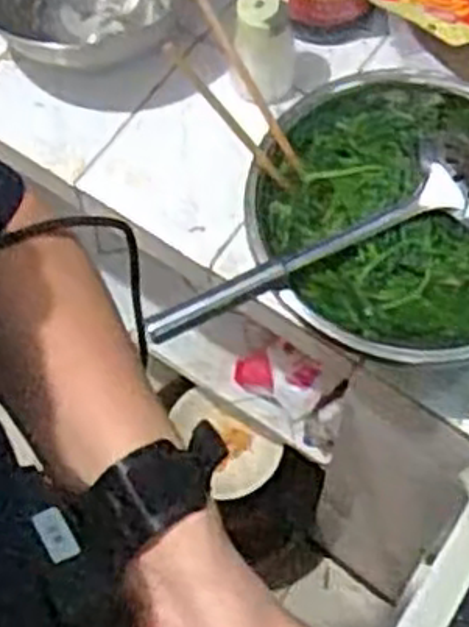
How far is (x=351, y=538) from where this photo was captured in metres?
1.23

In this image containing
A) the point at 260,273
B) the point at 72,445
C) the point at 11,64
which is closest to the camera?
the point at 72,445

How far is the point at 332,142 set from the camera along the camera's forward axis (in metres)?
0.76

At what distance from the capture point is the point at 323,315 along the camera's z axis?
2.352ft

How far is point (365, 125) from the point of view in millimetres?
761

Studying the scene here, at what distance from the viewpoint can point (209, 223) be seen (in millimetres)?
827

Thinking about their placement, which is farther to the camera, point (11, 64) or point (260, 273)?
point (11, 64)

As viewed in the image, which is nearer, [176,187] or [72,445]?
[72,445]

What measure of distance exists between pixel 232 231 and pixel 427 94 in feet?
0.63

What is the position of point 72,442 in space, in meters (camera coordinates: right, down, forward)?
(-0.071, 0.055, 0.444)

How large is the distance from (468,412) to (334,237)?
177mm

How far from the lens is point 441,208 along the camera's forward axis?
0.72 metres

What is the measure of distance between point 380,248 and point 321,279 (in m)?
0.05

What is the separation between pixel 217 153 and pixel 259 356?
319 millimetres

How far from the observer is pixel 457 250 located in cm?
72.0

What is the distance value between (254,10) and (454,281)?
0.27 metres

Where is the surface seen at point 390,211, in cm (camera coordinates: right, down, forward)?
(11.3, -7.5, 72.4)

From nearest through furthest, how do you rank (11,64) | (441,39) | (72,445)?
(72,445)
(441,39)
(11,64)

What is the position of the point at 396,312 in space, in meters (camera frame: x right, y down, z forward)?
(0.115, -0.002, 0.715)

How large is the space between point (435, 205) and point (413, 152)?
47 millimetres

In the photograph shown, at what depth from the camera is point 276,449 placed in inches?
47.43

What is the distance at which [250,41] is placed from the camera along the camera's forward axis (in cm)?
80.1

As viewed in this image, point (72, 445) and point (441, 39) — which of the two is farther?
point (441, 39)
